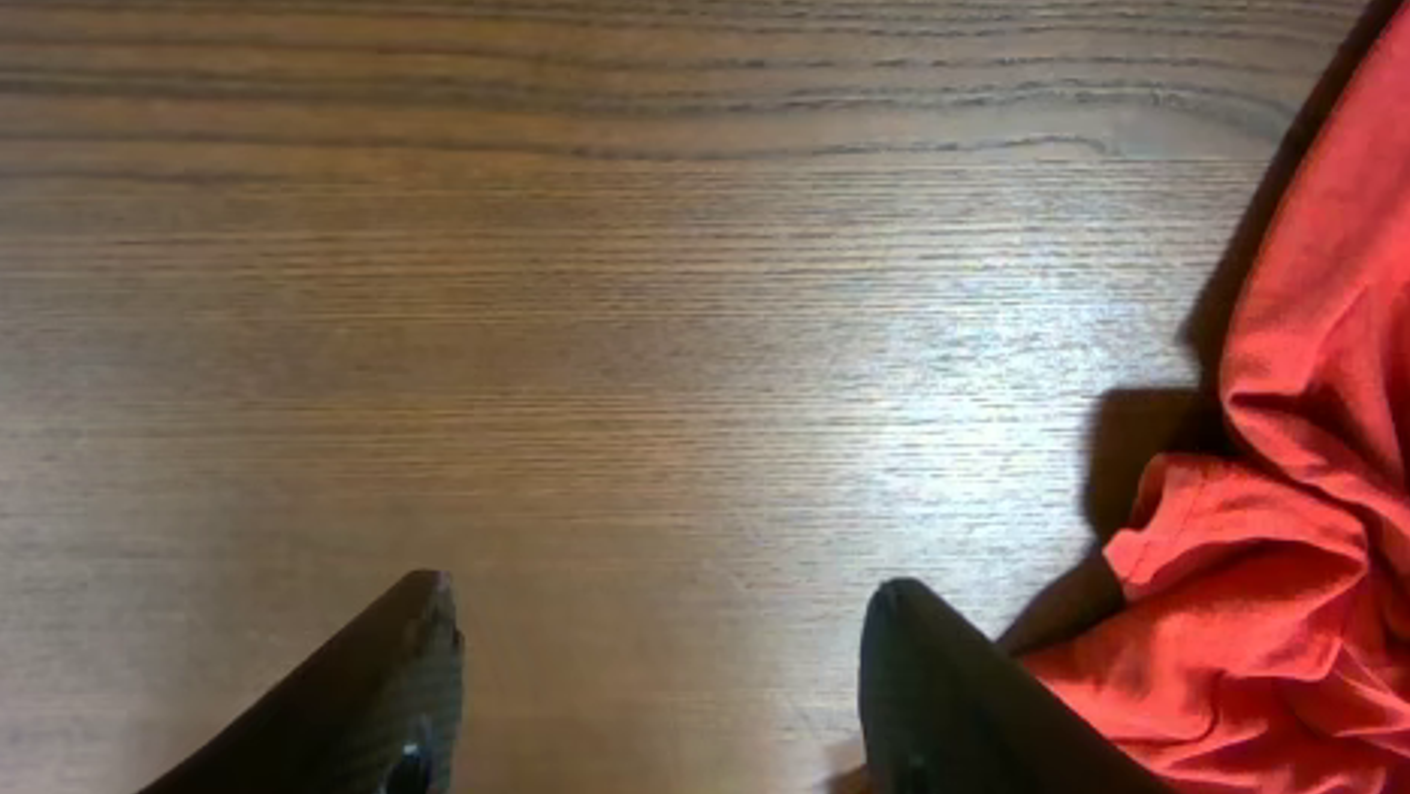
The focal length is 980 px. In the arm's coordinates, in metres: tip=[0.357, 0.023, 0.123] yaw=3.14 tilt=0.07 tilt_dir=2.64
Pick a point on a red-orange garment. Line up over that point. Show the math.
Red-orange garment: pixel (1363, 656)
Where the gripper would land: (624, 154)
Error right in the picture ≈ 0.187 m
Error up in the picture ≈ -0.127 m
Picture right, in the arm's axes = (cos(yaw), sin(yaw)) = (cos(3.14), sin(3.14)) = (-1.000, 0.002)
Picture up, in the arm's axes = (-sin(yaw), cos(yaw)) = (-0.002, -1.000)
Move = error right · picture right + error up · picture up = 0.187 · (-1.000, 0.002) + (-0.127) · (-0.002, -1.000) = (-0.187, 0.127) m
Target = tip + move = (0.357, 0.023) + (-0.187, 0.127) = (0.170, 0.150) m
Distance to move = √((-0.187)² + 0.127²) = 0.226 m
Already lined up (within 0.02 m)? 0.226 ≥ 0.02, so no
